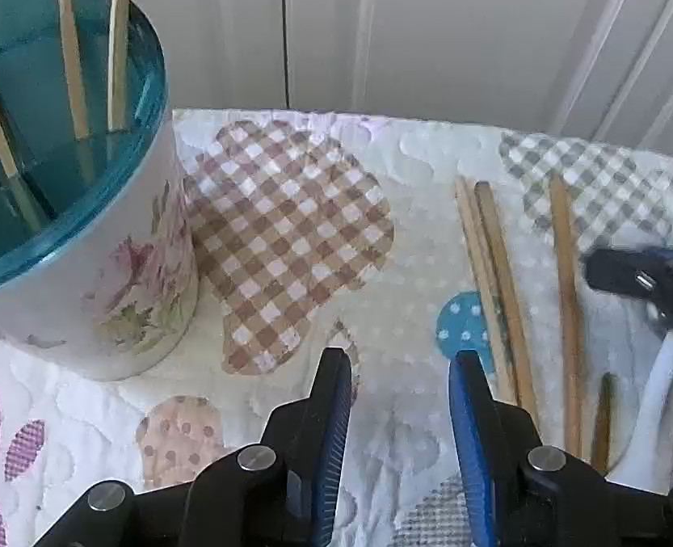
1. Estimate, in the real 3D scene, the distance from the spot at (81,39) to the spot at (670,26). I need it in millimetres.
It's about 620 millimetres.
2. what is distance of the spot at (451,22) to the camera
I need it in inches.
Approximately 20.0 inches.
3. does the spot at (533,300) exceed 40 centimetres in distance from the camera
no
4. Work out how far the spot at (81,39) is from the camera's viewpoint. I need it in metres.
I'd say 0.156 metres.
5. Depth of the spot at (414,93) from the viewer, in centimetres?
Looks like 61.5 centimetres.
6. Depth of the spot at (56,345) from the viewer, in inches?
That's 6.0 inches.
